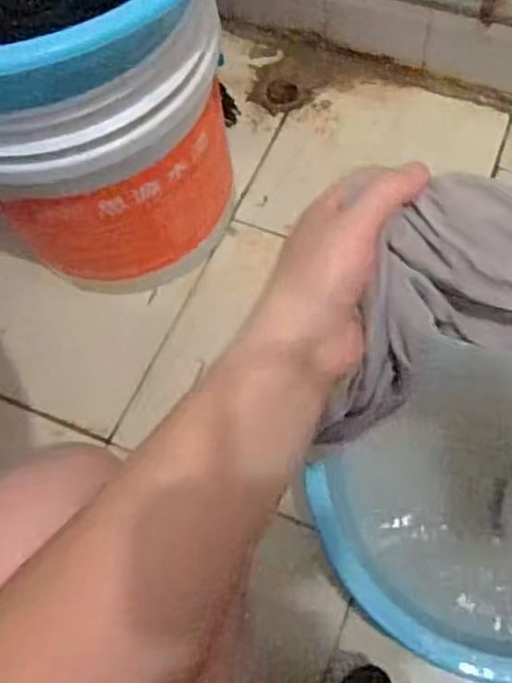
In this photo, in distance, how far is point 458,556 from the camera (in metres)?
0.69

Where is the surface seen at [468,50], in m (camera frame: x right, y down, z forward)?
(0.287, -0.392, 0.866)

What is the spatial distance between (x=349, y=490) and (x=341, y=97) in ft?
1.82

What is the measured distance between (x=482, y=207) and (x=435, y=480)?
440 millimetres

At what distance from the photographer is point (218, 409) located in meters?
0.33

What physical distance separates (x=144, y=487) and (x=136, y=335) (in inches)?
24.26

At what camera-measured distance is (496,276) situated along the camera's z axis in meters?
0.34

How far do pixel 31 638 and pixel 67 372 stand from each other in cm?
63.7

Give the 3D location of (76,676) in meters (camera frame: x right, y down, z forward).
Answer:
(-0.064, 0.121, 0.316)

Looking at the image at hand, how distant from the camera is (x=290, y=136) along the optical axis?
0.96 meters

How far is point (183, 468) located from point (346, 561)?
361 mm

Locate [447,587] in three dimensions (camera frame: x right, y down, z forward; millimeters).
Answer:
(182, 218, 689)

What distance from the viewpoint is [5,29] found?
0.65 metres

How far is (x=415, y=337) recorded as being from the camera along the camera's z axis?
36.5cm

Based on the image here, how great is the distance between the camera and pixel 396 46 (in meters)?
0.91

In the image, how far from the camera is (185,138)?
688mm

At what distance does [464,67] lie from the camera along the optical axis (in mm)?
890
